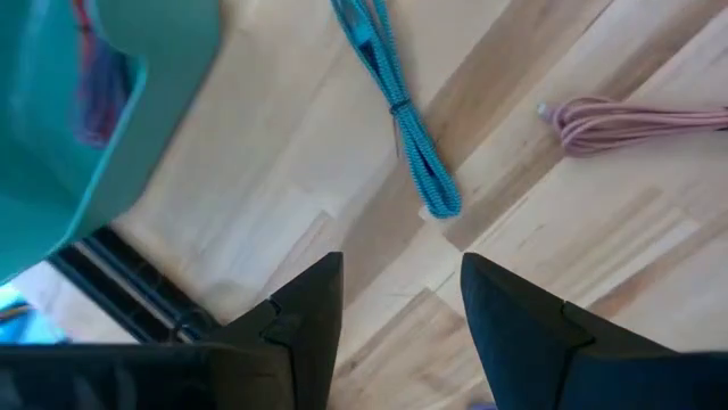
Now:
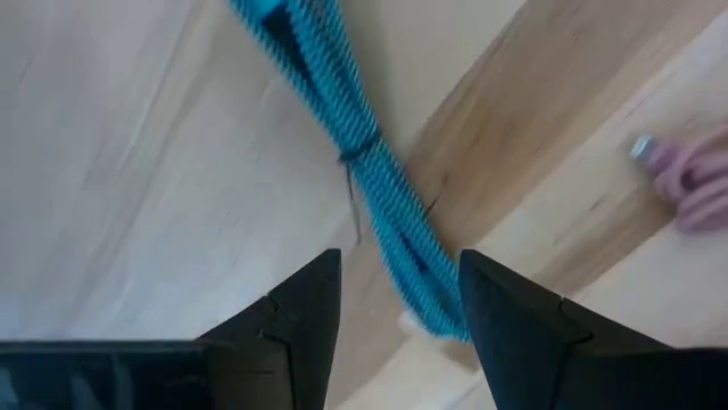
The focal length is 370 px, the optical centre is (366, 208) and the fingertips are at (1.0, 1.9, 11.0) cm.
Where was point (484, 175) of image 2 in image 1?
[465, 124]
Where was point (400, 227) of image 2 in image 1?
[420, 150]
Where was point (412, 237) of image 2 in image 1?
[427, 156]
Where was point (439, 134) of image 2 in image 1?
[442, 101]
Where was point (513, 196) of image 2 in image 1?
[481, 136]
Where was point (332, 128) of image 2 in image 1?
[387, 92]
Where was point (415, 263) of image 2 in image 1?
[428, 171]
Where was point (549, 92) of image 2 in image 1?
[497, 78]
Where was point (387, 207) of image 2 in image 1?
[413, 138]
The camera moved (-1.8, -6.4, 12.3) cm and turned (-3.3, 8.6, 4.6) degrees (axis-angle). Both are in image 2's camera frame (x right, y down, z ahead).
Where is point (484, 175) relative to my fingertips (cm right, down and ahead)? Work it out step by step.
In image 1: (465, 124)
Lens distortion: small
With the camera's turn undone = (465, 124) rotated by (3.3, -8.6, -4.6) degrees = (401, 98)
Disparity in x = 401 - 484 = -83 px
Pixels from centre = 401 - 366 = 35 px
Depth = (focal length · move right - pixels from centre · move ahead) / disparity = (370 · (-1.8) - 35 · 12.3) / (-83) = (-666 - 430.5) / (-83) = -1096.5 / (-83) = 13.2 cm
Right of the camera = (x - centre x) · depth / focal length = (484 - 366) · 13.2 / 370 = 4.2 cm
Down from the camera = (y - centre y) · depth / focal length = (175 - 208) · 13.2 / 370 = -1.2 cm
Offset = (right, down, depth) - fingertips = (4.2, -1.2, 13.2) - (1.0, 1.9, 11.0) = (3.2, -3.1, 2.2) cm
Between the fingers? no
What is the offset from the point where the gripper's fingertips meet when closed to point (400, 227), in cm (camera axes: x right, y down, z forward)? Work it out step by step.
In image 1: (420, 150)
Lens distortion: small
With the camera's turn undone = (420, 150) rotated by (3.3, -8.6, -4.6) degrees = (359, 127)
Disparity in y = 127 - 227 = -100 px
Pixels from centre = 127 - 208 = -81 px
Depth = (focal length · move down - pixels from centre · move ahead) / disparity = (370 · (-6.4) - (-81) · 12.3) / (-100) = (-2368 - (-996.3)) / (-100) = -1371.7 / (-100) = 13.7 cm
Right of the camera = (x - centre x) · depth / focal length = (400 - 366) · 13.7 / 370 = 1.3 cm
Down from the camera = (y - centre y) · depth / focal length = (227 - 208) · 13.7 / 370 = 0.7 cm
Offset = (right, down, depth) - fingertips = (1.3, 0.7, 13.7) - (1.0, 1.9, 11.0) = (0.3, -1.2, 2.7) cm
Between the fingers? no
